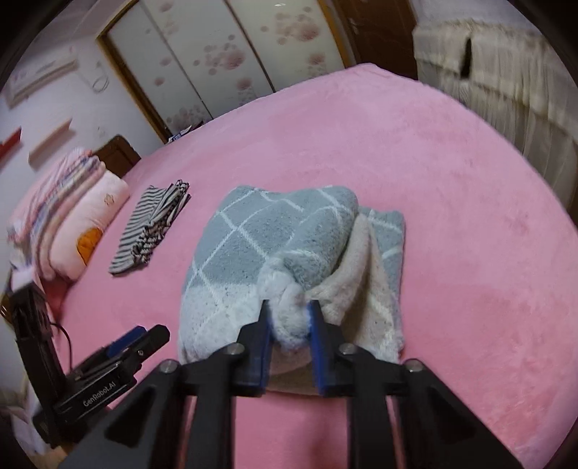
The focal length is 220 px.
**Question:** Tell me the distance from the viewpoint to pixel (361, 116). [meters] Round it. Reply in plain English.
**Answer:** Seen from the camera, pixel (361, 116) lies at a depth of 0.46 m.

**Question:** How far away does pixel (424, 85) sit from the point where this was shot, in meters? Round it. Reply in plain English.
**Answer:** Pixel (424, 85) sits 0.48 m from the camera.

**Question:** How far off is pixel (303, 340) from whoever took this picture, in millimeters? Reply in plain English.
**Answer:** Pixel (303, 340) appears at a camera distance of 108 mm.

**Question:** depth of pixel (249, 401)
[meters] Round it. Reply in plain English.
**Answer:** In this image, the depth of pixel (249, 401) is roughly 0.18 m.

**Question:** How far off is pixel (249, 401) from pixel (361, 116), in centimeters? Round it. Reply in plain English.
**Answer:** The vector from pixel (361, 116) to pixel (249, 401) has a length of 60 cm.

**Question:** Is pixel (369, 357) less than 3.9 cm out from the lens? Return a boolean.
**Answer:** false

